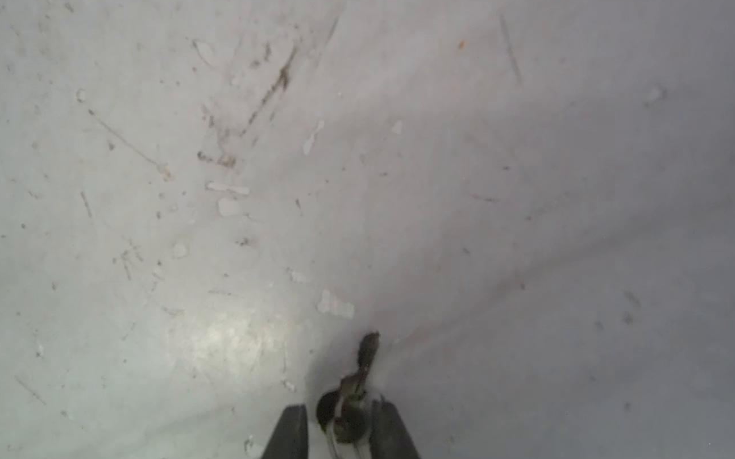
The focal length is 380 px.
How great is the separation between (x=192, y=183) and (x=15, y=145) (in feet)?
0.17

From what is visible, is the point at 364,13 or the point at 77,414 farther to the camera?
the point at 77,414

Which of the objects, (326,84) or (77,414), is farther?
(77,414)

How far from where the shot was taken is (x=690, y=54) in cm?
8.1

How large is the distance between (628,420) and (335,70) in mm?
103

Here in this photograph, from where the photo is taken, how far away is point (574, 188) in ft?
0.29

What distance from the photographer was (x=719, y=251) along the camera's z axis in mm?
89

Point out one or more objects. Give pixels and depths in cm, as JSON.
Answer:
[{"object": "small dark key", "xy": [351, 409], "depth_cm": 10.3}]

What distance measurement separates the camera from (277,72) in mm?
87

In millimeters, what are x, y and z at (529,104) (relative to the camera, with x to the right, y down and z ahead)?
(35, -26, 85)

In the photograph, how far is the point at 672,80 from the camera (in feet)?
0.27

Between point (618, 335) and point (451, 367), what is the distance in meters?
0.04

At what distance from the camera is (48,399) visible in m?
0.11

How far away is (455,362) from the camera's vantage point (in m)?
0.10

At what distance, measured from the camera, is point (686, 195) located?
0.09 meters

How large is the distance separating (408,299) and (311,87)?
0.05 meters

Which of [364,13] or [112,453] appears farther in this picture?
[112,453]

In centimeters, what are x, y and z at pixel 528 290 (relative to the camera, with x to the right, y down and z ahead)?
(3.7, 1.3, 9.4)
